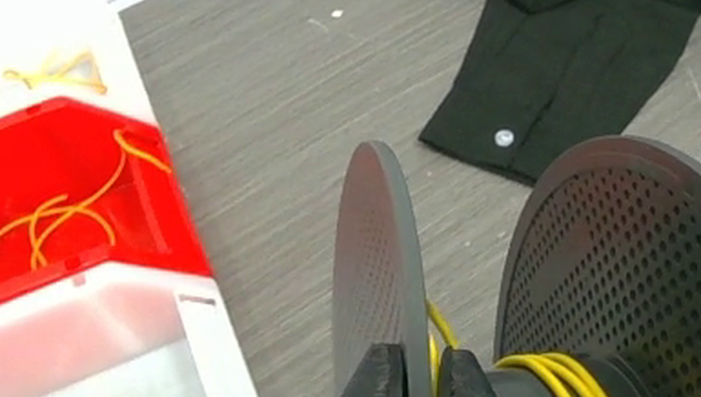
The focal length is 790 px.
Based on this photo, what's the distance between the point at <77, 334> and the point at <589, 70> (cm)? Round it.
36
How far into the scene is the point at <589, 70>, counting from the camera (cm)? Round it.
53
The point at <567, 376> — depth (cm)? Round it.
18
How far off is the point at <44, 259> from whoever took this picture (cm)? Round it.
50
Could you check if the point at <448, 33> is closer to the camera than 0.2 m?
no
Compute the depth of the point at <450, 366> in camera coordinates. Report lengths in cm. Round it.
13
